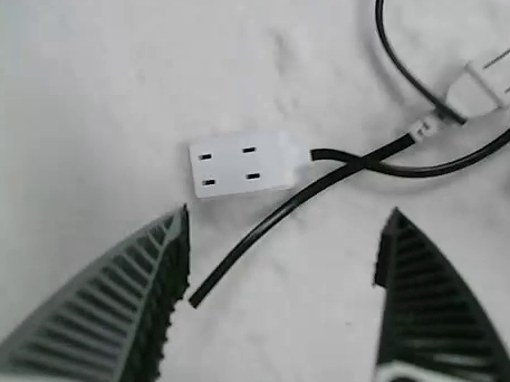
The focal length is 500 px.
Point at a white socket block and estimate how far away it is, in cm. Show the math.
Pixel: (241, 168)
Edges: (190, 169), (309, 153)
Size in the image = sqrt((309 - 190)^2 + (169 - 153)^2) = 120 px
Real size: about 5.6 cm
Depth = focal length * real size / size in the image = 500 * 5.6 / 120 = 23.3 cm
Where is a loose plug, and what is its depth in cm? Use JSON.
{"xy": [487, 82], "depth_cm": 21.0}
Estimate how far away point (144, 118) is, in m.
0.271
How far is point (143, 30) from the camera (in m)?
0.275
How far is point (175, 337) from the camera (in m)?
0.259
